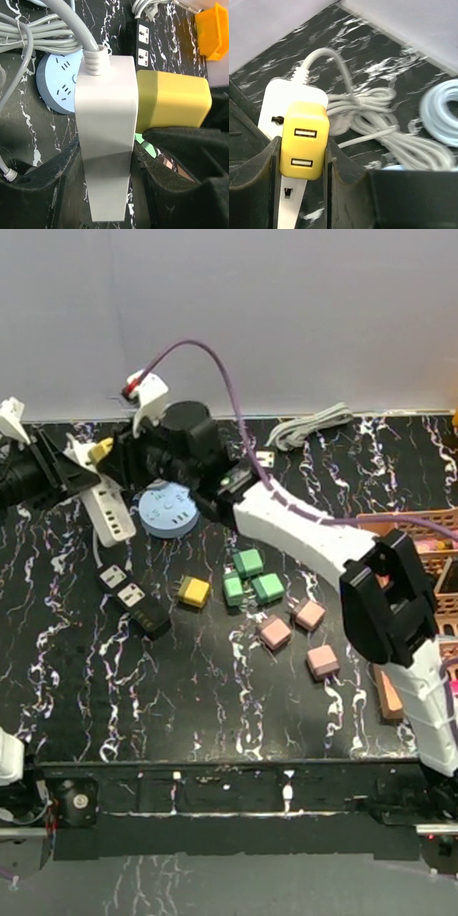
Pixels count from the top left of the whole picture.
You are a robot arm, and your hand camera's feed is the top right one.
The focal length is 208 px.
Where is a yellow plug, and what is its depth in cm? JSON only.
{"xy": [305, 140], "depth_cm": 12.2}
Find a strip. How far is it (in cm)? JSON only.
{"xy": [286, 97], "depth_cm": 15.8}
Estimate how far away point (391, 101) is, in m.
0.394
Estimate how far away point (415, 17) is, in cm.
39.4
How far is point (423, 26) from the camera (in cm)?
39.5
